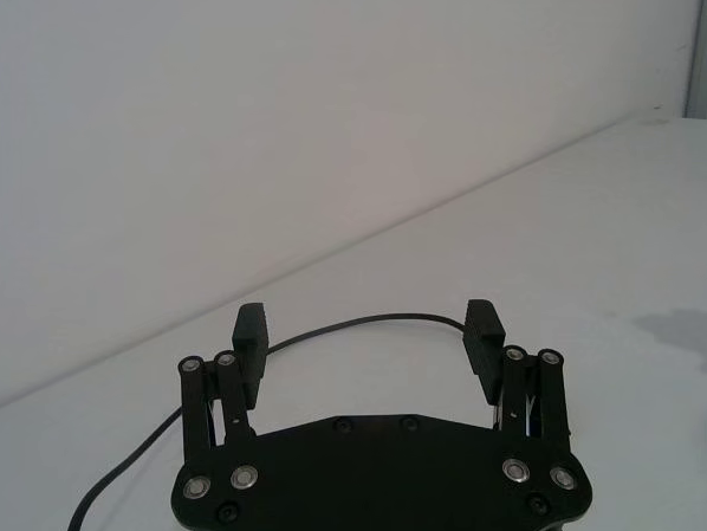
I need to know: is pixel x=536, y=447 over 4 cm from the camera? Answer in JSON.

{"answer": true}

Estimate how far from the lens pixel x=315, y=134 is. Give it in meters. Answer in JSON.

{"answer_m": 0.476}

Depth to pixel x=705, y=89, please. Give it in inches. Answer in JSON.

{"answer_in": 30.7}

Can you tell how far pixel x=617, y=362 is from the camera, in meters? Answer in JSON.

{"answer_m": 0.298}

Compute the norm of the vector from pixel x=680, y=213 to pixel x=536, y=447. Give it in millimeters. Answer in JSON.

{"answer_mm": 459}

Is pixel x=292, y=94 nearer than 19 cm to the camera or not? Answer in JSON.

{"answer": false}

